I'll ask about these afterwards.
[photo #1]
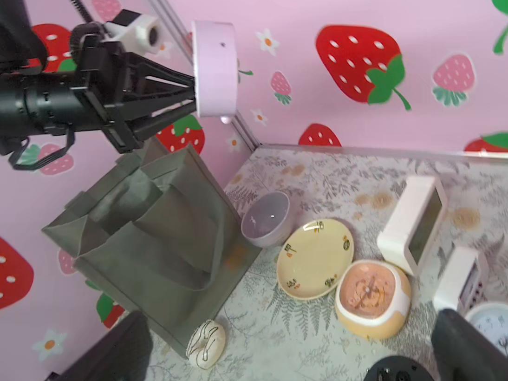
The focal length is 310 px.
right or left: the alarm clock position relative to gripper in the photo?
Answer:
right
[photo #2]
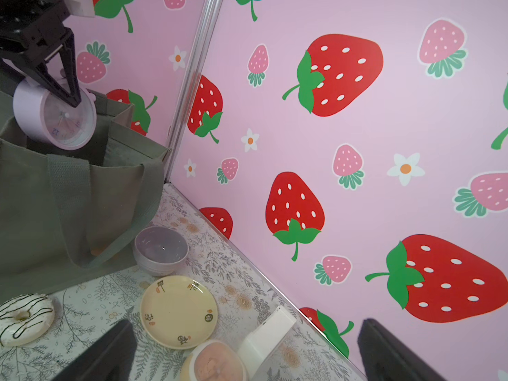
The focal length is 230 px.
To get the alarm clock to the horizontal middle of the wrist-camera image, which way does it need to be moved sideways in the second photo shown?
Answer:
right
